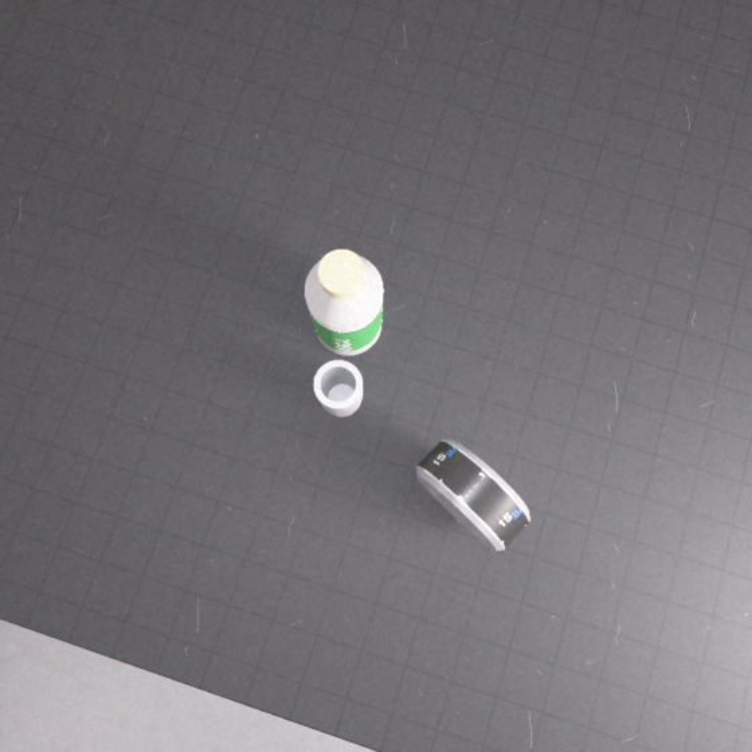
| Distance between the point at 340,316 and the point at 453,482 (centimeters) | 13.6 |
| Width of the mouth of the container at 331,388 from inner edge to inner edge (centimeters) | 2.6 |
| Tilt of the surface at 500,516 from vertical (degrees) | 61 |
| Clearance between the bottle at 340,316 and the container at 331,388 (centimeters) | 1.8 |
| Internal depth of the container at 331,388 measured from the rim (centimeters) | 5.9 |
